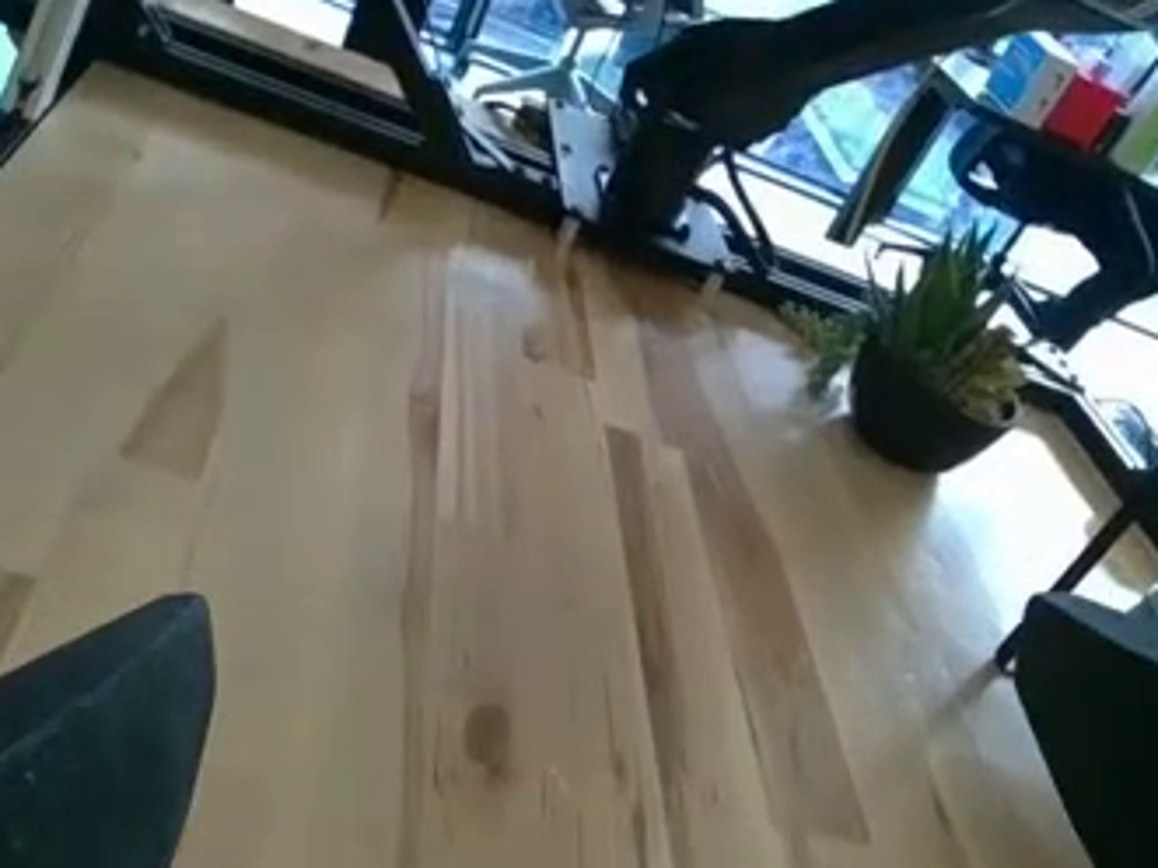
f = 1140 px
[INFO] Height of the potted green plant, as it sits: 11.6 cm
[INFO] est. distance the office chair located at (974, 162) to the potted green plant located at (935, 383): 324.3 cm
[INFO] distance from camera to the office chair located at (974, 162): 355.3 cm
